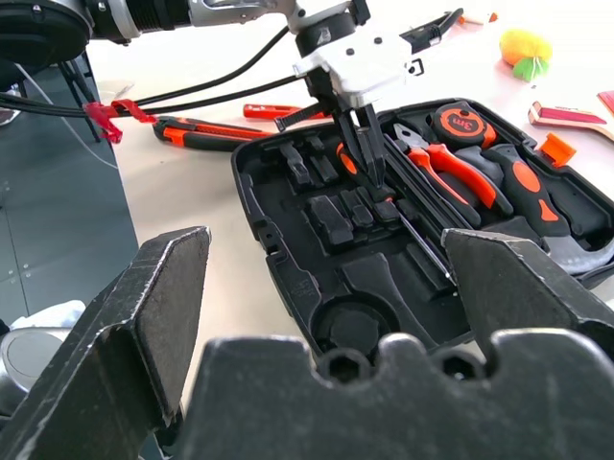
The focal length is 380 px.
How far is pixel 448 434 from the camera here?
0.137 feet

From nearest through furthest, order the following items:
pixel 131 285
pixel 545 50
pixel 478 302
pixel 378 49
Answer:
pixel 131 285 → pixel 478 302 → pixel 378 49 → pixel 545 50

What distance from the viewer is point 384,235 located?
30.4 centimetres

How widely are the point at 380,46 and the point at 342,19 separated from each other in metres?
0.036

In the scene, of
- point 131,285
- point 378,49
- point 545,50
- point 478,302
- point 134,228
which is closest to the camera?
point 131,285

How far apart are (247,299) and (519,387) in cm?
24.3

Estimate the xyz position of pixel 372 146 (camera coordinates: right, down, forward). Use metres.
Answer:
(0.060, -0.069, 0.319)

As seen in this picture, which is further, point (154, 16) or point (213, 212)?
point (213, 212)

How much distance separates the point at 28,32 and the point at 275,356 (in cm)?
30.8

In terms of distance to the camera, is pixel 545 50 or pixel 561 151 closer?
pixel 561 151

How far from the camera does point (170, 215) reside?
33.4cm

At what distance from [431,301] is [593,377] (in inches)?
8.85

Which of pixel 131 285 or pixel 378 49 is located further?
pixel 378 49

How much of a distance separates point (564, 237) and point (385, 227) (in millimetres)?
136

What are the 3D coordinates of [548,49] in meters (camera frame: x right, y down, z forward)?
(0.324, -0.234, 0.495)

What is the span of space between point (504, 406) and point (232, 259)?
269 millimetres

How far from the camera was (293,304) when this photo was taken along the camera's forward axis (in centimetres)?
25.2

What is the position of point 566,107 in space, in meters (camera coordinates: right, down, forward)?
(0.315, -0.143, 0.448)

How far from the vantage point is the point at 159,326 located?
0.065 m

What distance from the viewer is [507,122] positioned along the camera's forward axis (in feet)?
1.262

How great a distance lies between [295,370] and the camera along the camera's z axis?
50mm

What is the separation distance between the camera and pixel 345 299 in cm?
26.1

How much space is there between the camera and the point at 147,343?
61 millimetres
